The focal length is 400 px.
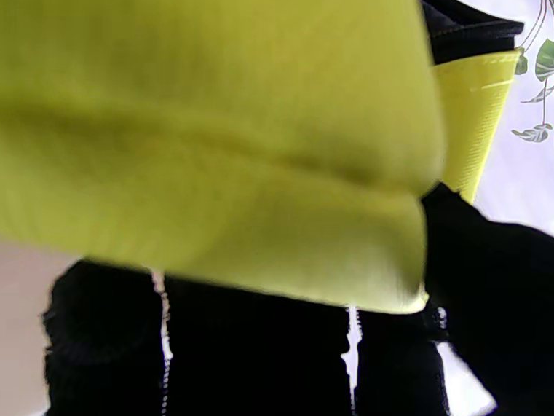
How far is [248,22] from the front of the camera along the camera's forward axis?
70 millimetres

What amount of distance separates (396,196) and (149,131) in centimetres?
4.9

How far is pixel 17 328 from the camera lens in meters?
0.457

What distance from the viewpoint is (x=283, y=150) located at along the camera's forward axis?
7.5 centimetres

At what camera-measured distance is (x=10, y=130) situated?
0.066 meters

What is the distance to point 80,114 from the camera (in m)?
0.067

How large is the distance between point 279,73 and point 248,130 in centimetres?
1.2

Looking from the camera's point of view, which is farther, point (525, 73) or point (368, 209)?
point (525, 73)

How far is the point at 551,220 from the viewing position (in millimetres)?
706

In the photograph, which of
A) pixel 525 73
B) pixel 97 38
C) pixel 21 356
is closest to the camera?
pixel 97 38

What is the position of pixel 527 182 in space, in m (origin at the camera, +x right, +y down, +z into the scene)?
(0.474, -0.048, 0.698)

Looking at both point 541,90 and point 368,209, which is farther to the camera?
point 541,90

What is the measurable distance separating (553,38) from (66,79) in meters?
0.924

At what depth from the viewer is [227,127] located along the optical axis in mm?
72

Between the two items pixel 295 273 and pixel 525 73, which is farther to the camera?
pixel 525 73

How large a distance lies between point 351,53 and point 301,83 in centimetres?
1.3

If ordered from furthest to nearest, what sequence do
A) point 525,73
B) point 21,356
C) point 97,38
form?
point 525,73, point 21,356, point 97,38

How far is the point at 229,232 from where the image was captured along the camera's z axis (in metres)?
0.075

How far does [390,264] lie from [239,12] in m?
0.055

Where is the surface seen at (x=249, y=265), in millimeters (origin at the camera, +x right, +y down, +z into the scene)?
(-5, 11, 77)

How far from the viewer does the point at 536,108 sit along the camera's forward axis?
0.709 meters

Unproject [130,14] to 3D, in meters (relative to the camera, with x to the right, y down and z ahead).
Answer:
(-0.022, -0.030, 0.064)

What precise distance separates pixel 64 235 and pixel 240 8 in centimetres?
4.9
